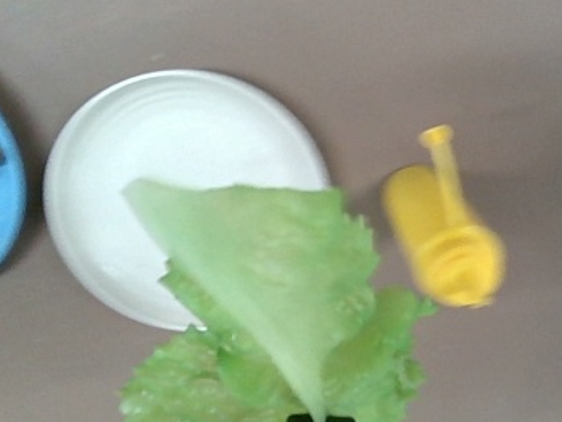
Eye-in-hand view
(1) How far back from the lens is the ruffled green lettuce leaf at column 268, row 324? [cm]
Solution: 16.0 centimetres
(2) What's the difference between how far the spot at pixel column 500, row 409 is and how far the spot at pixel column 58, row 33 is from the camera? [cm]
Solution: 8.8 centimetres
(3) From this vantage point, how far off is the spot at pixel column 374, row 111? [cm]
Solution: 45.9 centimetres
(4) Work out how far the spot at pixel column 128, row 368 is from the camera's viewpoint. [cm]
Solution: 54.3 centimetres
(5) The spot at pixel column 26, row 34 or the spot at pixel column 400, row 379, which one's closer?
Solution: The spot at pixel column 400, row 379
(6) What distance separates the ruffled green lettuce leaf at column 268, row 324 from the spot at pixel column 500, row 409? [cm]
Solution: 45.9 centimetres
